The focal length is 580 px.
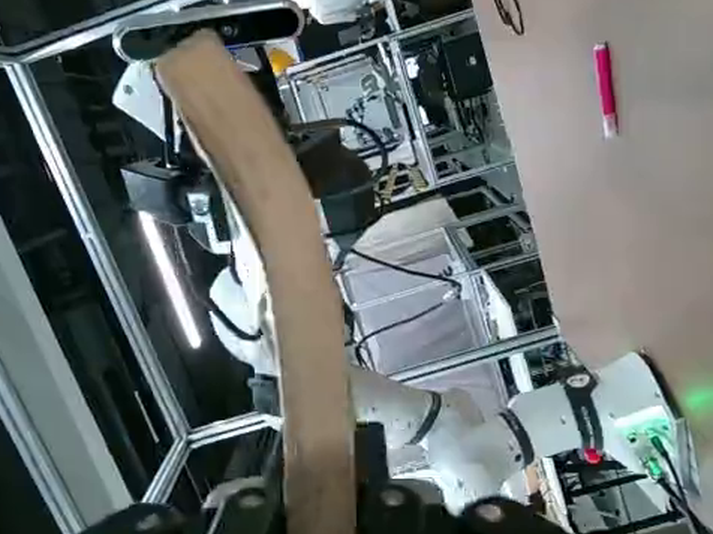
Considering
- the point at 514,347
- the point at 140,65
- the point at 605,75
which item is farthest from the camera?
the point at 514,347

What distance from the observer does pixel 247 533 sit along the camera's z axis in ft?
0.331

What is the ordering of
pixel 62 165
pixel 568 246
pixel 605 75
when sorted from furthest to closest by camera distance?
1. pixel 62 165
2. pixel 568 246
3. pixel 605 75

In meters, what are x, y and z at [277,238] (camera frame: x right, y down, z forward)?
(-0.015, -0.005, 0.109)

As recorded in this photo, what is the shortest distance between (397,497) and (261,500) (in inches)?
1.01

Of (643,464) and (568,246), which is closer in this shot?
(643,464)

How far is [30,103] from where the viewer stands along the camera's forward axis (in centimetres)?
143.4

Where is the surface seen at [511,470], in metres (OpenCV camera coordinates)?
(0.244, 0.320, 0.918)

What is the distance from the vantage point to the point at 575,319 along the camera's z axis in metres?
1.375

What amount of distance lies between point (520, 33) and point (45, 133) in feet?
3.829

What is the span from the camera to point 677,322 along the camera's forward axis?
790mm

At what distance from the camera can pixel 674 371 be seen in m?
0.851

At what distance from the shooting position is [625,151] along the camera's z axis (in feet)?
2.600

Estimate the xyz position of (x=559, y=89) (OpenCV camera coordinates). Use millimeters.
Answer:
(353, -310, 985)

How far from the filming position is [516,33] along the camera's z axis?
1128 mm

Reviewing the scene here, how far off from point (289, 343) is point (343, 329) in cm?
1.1

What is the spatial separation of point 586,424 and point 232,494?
926mm

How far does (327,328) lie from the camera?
11.2 cm

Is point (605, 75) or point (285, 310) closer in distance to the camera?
point (285, 310)

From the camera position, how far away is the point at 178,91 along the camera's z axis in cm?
11.0

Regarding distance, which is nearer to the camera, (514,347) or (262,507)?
(262,507)

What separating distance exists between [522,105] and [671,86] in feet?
2.221

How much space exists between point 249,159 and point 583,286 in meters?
1.214
